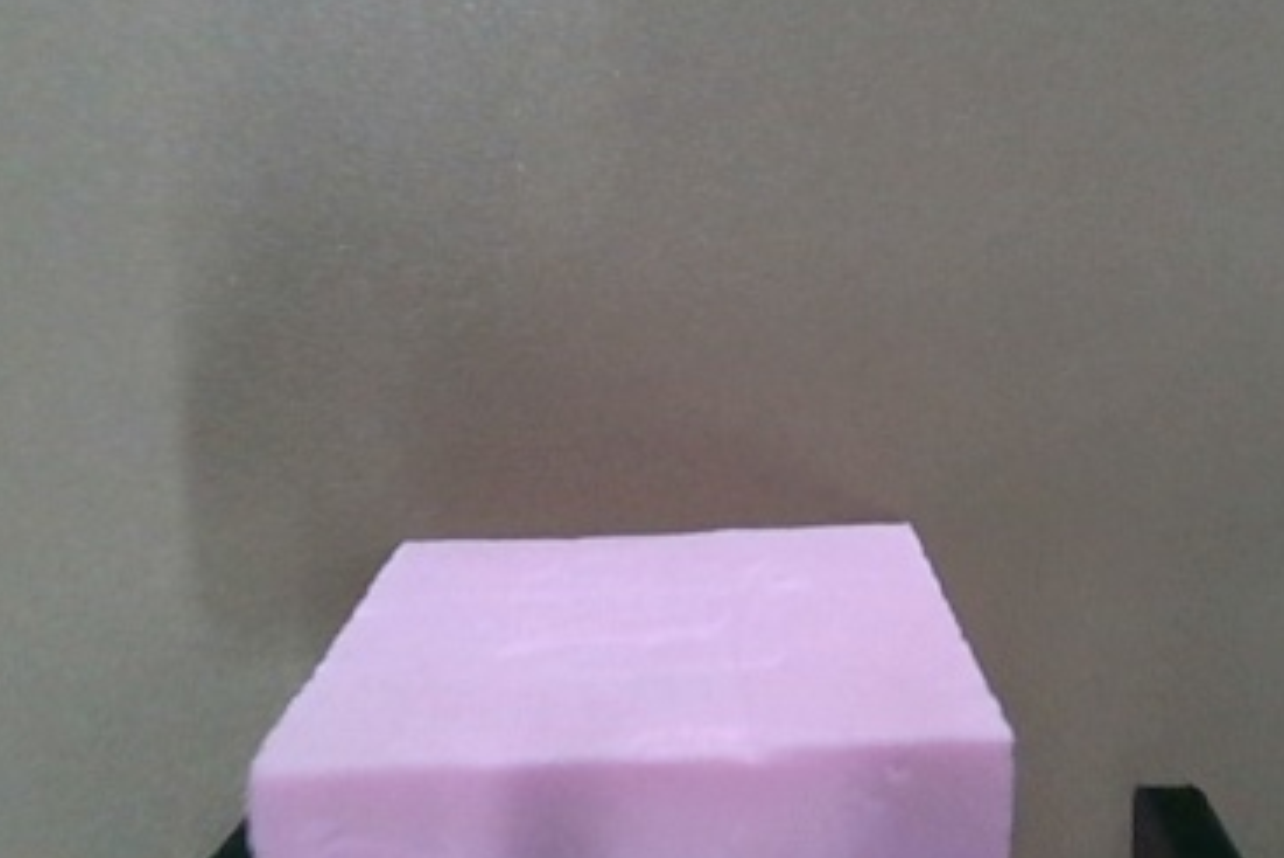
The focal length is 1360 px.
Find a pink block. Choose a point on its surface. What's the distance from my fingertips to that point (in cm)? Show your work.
Where the fingertips would meet: pixel (734, 814), depth: about 16.4 cm
Pink block: pixel (631, 821), depth: about 10.8 cm
Forward = object depth - fingertip depth = 10.8 - 16.4 = -5.6 cm
Right of the fingertips: about -0.5 cm
Down from the fingertips: about -2.0 cm
Distance = sqrt(forward^2 + right^2 + down^2) = sqrt((-5.6)^2 + (-0.5)^2 + (-2.0)^2) = 6.0 cm
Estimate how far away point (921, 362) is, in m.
0.168
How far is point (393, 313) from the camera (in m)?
0.161
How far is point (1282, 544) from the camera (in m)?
0.176
